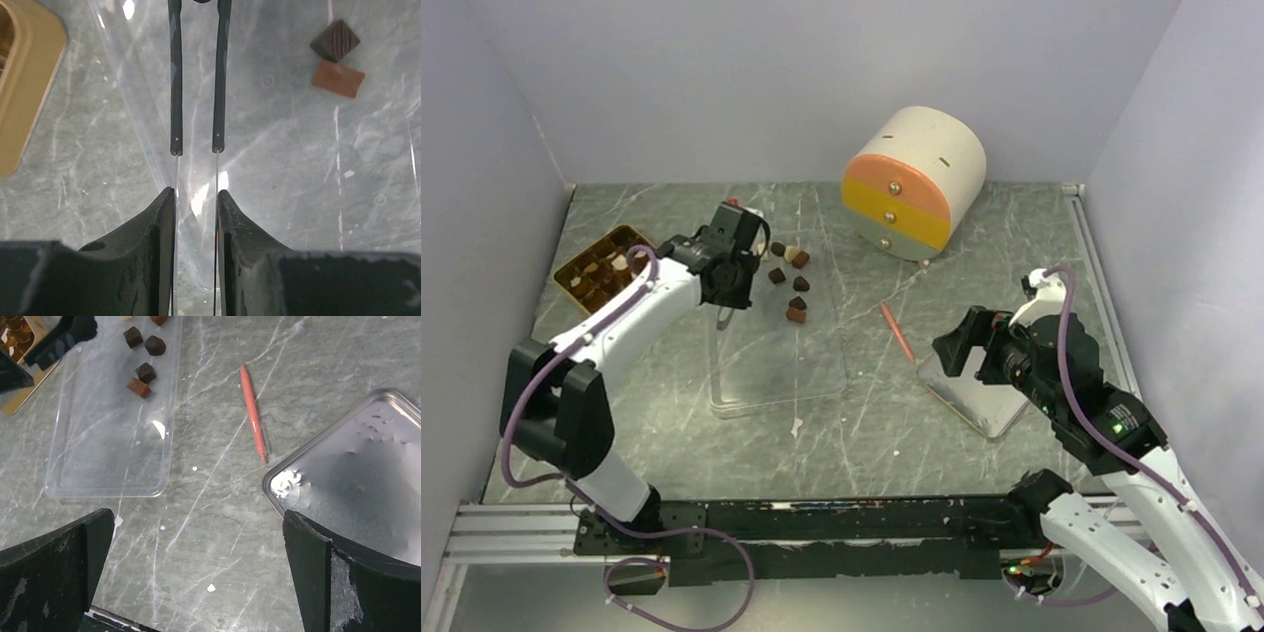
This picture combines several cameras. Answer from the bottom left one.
Input: How distant is the shallow silvery tin near (392, 474) from the gripper fingertips? Round it.
Output: 27 centimeters
Input: Could you estimate how far the thin orange-red stick near (254, 412) is from the camera? Round it.
Output: 39 centimeters
Input: Is the thin orange-red stick near (254, 412) found on the right side of the jaws from the camera's view?
Output: Yes
